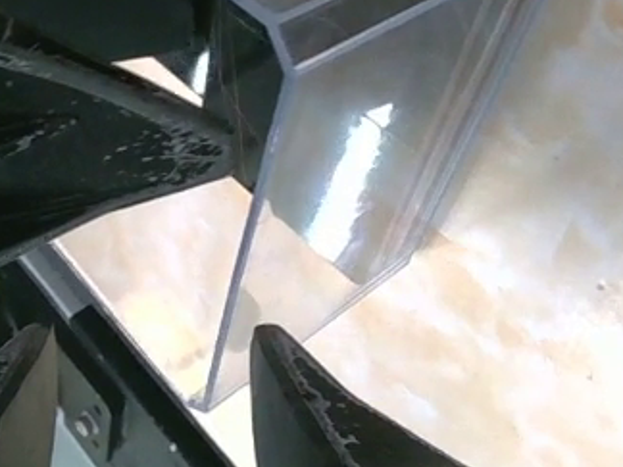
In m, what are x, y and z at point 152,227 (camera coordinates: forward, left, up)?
(0.288, 0.056, 0.002)

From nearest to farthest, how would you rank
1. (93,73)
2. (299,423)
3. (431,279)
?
(299,423) → (93,73) → (431,279)

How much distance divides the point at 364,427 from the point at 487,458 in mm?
122

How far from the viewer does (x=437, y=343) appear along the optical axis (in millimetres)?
204

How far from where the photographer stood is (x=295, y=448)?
9.5 cm

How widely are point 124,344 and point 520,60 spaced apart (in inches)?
11.43

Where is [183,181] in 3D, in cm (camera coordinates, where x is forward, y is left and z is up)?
(16.3, 2.6, 1.0)

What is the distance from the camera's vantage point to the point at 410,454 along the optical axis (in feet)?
0.302

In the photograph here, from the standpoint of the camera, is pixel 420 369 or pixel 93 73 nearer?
pixel 93 73

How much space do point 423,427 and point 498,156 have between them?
0.089 metres

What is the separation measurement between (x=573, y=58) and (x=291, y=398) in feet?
0.250

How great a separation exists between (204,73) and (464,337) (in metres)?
0.085

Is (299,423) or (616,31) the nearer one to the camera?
(299,423)

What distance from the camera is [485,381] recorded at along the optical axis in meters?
0.198

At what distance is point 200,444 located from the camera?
372 millimetres

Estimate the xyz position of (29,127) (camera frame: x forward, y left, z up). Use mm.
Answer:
(139, 49, 18)

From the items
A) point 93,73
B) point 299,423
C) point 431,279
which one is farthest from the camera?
point 431,279

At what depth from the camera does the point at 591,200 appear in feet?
0.506

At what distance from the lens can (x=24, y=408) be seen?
10.1cm

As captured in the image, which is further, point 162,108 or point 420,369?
point 420,369

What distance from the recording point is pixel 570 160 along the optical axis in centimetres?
15.3

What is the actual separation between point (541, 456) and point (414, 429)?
4.0 cm

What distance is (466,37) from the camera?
0.138m
